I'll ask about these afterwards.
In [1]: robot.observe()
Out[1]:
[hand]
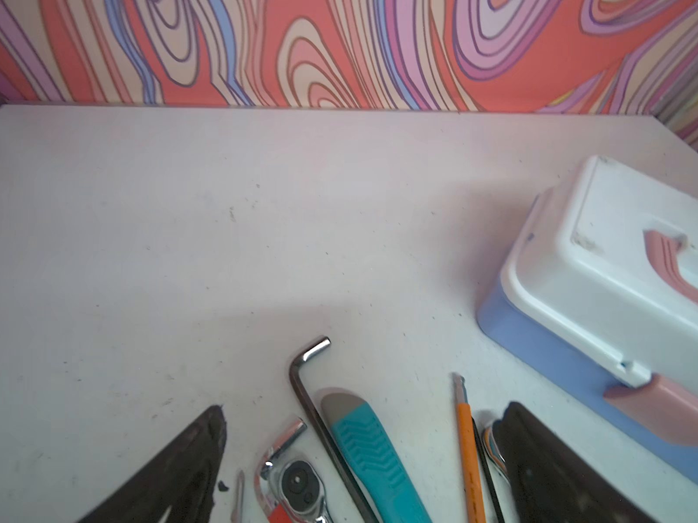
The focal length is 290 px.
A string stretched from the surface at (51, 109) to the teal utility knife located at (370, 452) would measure 575 millimeters.
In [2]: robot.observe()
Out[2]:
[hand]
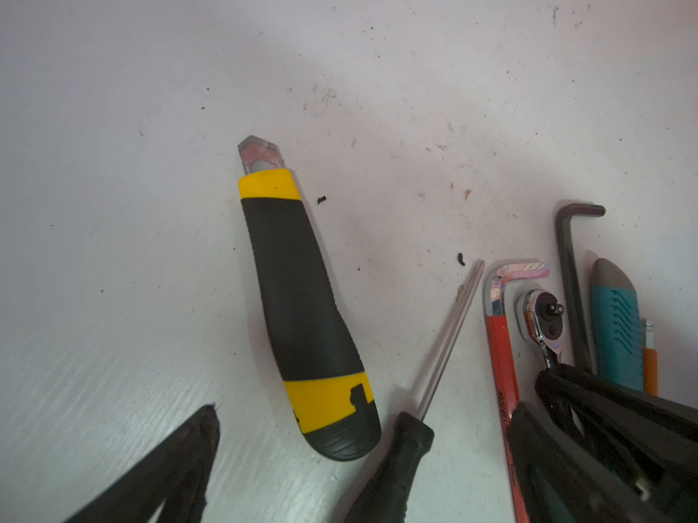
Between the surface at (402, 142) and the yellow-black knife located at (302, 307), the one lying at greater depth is the surface at (402, 142).
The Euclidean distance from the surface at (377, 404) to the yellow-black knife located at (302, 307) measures 68 millimeters.
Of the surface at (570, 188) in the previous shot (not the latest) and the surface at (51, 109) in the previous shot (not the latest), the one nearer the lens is the surface at (570, 188) in the previous shot (not the latest).
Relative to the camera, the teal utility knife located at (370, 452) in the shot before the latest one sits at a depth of 213 millimeters.
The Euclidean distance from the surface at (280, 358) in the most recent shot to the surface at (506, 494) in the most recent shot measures 155 millimeters.
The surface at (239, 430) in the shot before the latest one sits 229 millimeters from the camera.
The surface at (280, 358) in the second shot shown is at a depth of 139 millimeters.
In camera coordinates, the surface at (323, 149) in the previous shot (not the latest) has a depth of 419 millimeters.
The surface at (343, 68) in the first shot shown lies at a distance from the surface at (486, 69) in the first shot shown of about 253 millimeters.
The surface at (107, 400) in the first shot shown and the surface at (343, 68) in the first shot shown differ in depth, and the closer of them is the surface at (107, 400) in the first shot shown.
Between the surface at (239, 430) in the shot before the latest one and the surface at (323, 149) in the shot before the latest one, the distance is 334 millimeters.
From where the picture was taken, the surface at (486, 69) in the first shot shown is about 498 millimeters away.
